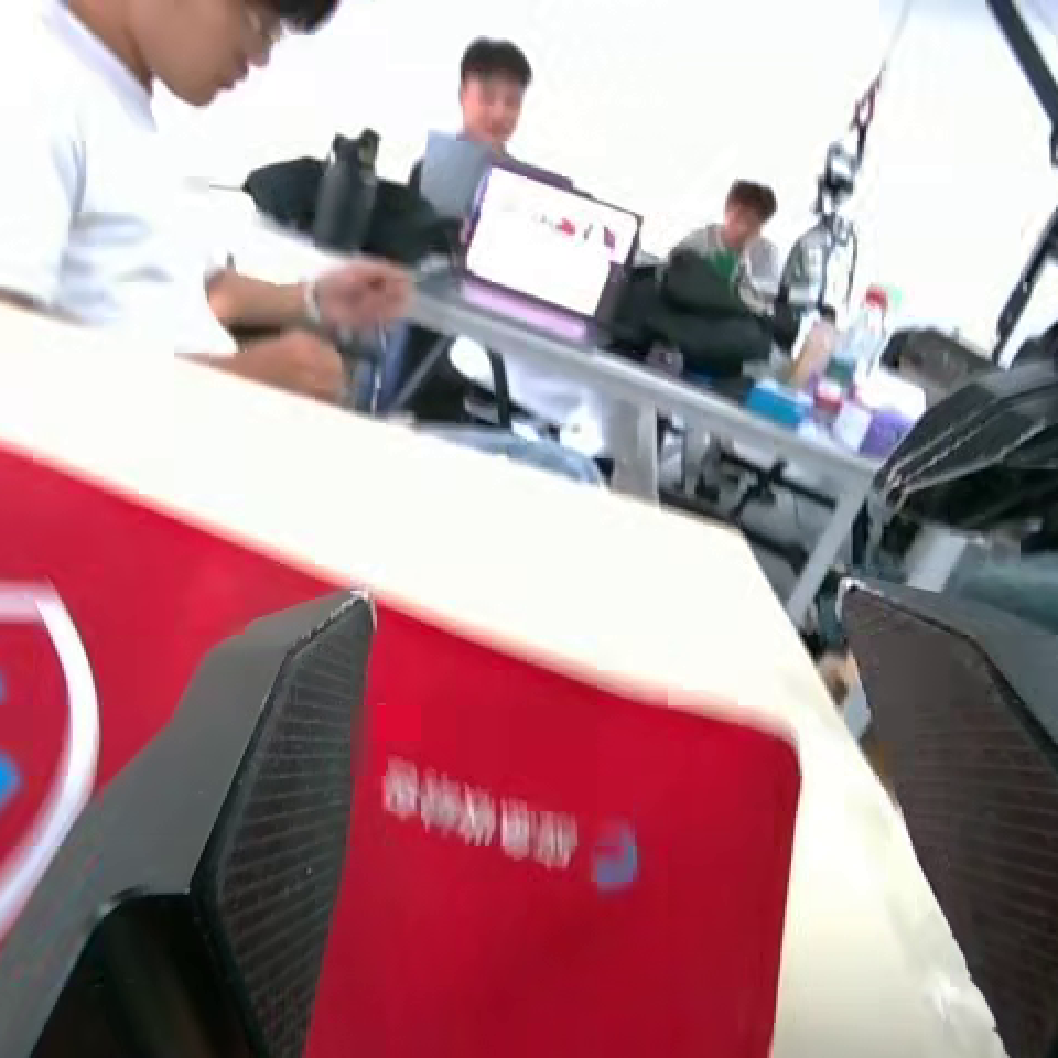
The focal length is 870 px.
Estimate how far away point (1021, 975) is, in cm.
6.8
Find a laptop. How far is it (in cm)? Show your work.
Position in the image: (549, 252)
Edge pixels: (467, 229), (623, 284)
Apparent size = sqrt((623 - 467)^2 + (284 - 229)^2) = 165 px
Physical size: about 27.9 cm
Depth = focal length * physical size / apparent size = 870 * 27.9 / 165 = 147.1 cm
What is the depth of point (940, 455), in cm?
17.5
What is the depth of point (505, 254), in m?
1.449
